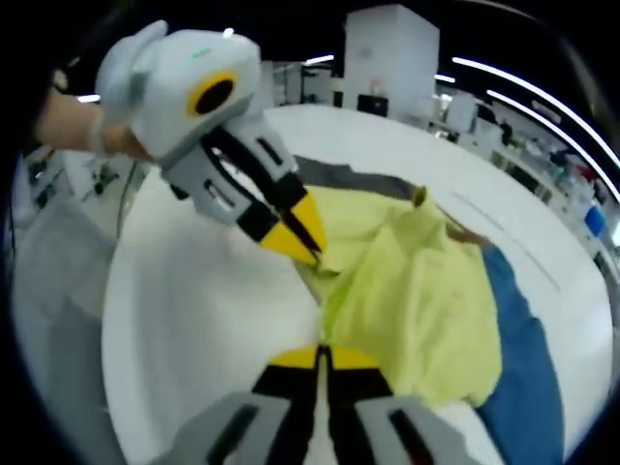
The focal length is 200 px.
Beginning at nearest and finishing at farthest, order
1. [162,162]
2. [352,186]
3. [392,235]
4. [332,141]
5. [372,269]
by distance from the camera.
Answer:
[162,162] < [372,269] < [392,235] < [352,186] < [332,141]

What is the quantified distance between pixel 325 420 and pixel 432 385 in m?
0.078

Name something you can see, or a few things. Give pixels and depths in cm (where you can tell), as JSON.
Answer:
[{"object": "grey sheet", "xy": [360, 179], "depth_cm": 30.8}, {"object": "garment", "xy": [417, 291]}, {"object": "blue template", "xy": [523, 349]}]

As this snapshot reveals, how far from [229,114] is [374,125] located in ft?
2.824

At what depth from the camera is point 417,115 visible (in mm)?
1935

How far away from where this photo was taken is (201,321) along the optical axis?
5.54 inches

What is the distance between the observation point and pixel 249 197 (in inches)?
5.07

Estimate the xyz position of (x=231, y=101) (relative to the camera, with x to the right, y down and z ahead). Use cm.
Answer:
(-4.7, -8.0, 7.9)

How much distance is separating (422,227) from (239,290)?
18.1 cm

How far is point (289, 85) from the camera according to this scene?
13.497 ft

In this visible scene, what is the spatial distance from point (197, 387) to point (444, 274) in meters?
0.237

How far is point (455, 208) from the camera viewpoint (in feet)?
0.913

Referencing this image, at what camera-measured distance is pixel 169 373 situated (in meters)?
0.104

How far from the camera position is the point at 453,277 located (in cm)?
17.3

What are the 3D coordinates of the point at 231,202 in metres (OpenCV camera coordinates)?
(-0.058, -0.032, 0.123)

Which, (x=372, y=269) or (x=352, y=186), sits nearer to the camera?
(x=372, y=269)

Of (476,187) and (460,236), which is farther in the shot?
(476,187)

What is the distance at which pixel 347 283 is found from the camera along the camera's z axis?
0.547ft
